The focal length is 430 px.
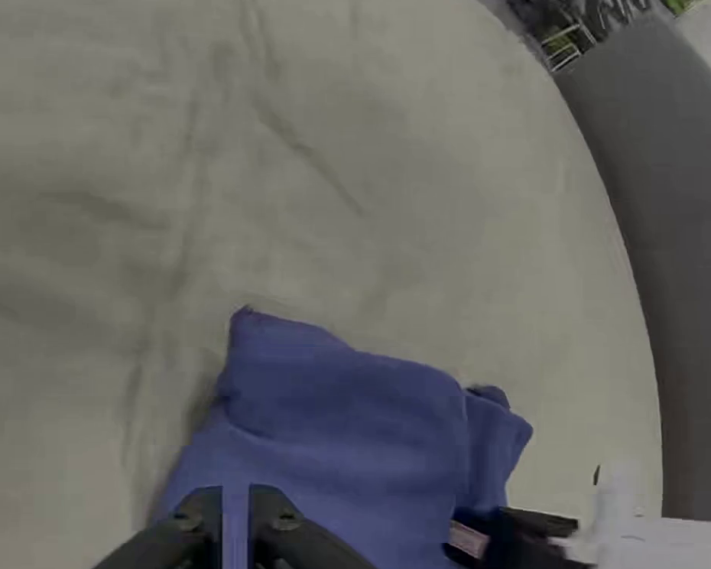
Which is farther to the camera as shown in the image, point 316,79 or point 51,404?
point 316,79

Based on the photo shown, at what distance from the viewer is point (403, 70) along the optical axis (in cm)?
50.9

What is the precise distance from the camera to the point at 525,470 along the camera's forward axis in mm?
387

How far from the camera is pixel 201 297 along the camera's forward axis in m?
0.224

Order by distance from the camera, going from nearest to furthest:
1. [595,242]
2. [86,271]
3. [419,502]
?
1. [86,271]
2. [419,502]
3. [595,242]

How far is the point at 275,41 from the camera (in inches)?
14.18

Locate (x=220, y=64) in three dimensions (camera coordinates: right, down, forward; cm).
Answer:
(-9.6, -17.3, 30.1)

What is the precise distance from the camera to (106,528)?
0.149 meters

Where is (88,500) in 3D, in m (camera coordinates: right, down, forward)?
(-0.111, 0.097, 0.149)

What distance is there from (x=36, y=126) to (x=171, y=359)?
15.5 cm

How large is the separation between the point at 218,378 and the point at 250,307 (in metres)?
0.047

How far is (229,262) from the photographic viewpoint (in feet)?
0.801

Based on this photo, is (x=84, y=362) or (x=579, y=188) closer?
(x=84, y=362)

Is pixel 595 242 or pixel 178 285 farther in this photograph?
pixel 595 242

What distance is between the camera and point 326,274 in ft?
0.963

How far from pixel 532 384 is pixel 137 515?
401mm

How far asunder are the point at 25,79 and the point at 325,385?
0.259 m

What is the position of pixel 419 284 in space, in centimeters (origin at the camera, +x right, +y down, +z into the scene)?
(5.3, 0.0, 35.9)

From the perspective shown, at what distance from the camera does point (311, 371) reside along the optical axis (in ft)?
0.777

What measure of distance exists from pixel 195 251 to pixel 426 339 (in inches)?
7.59

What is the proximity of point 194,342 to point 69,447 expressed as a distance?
0.084 meters

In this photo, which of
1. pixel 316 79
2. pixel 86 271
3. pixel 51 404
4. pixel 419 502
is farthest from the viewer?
pixel 316 79

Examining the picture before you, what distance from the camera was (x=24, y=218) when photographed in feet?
0.554
